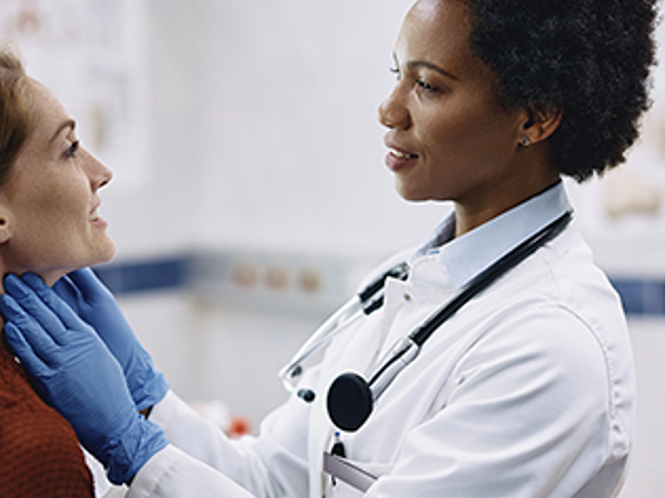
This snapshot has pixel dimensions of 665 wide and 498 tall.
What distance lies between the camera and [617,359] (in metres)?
1.29

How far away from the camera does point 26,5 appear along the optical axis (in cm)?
291

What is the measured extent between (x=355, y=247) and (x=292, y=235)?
0.20 meters

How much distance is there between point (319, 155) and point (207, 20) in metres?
0.51

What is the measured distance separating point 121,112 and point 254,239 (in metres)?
0.50

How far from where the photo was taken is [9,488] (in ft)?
3.41

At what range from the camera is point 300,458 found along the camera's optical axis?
161 centimetres

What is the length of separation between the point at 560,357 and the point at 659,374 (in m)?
1.69

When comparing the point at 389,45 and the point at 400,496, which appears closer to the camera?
the point at 400,496

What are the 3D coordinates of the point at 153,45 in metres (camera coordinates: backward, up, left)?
(-3.23, 0.55, 0.48)

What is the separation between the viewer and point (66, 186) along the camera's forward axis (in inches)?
47.0

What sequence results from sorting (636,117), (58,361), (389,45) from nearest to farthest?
(58,361)
(636,117)
(389,45)

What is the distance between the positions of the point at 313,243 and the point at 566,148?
1853mm

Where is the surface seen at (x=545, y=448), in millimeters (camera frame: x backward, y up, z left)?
(-1206, -202, -215)

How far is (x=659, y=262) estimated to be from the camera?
2806 mm

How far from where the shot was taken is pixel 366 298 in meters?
1.52

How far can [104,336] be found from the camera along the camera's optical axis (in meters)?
1.45

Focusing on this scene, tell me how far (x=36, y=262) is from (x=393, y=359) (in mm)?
397

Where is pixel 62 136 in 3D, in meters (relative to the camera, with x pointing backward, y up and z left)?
(-1.20, 0.11, 0.27)

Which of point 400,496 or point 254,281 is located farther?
point 254,281

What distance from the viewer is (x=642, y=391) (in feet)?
9.30

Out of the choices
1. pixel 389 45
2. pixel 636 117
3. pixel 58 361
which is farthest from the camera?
pixel 389 45
